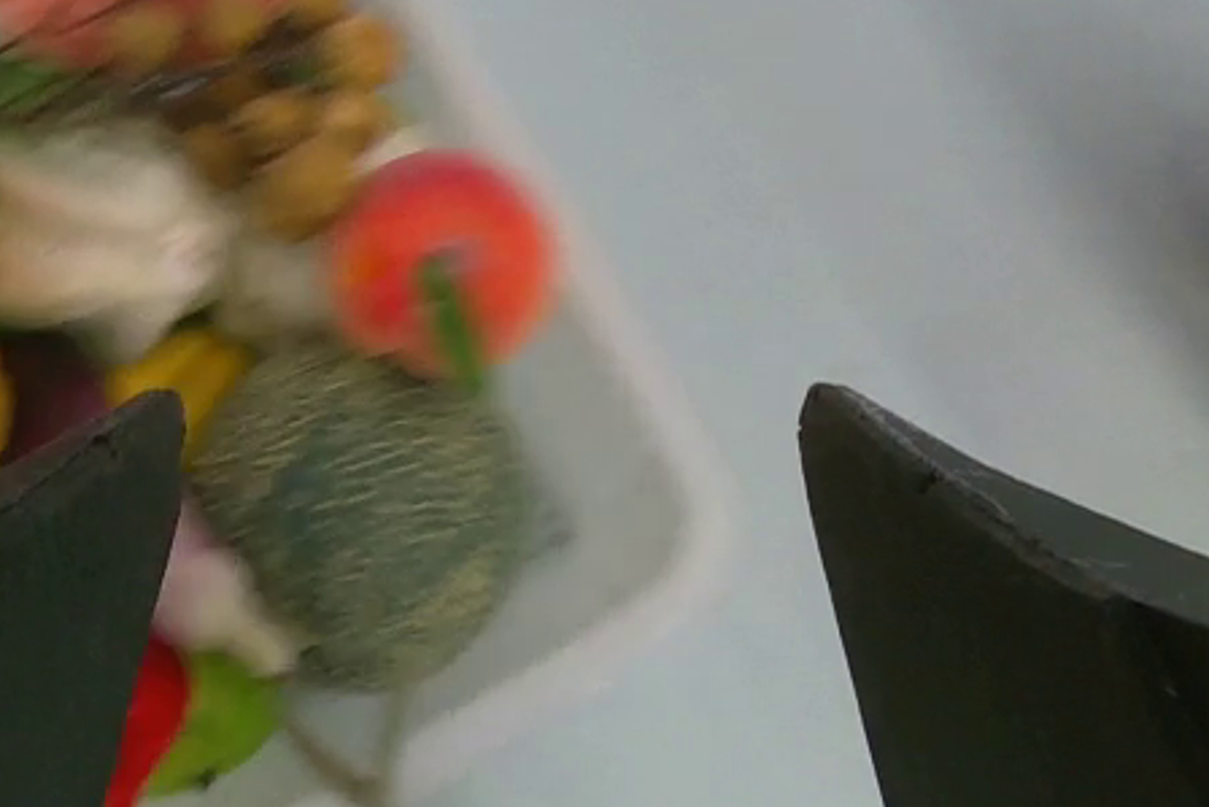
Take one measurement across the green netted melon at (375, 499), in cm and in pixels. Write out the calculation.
Real size ≈ 10.9 cm
Endpoints: (280, 350), (467, 643)
Size in pixels = √((467 - 280)² + (643 - 350)²) = 348 px
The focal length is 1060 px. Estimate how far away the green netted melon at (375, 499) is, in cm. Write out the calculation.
Depth = focal length × real size / size in pixels = 1060 × 10.9 / 348 = 33.2 cm
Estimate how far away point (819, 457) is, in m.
0.14
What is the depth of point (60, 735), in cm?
10.7
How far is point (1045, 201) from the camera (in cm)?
45.3
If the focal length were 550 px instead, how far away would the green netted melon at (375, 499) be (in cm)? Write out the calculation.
Depth = focal length × real size / size in pixels = 550 × 10.9 / 348 = 17.2 cm
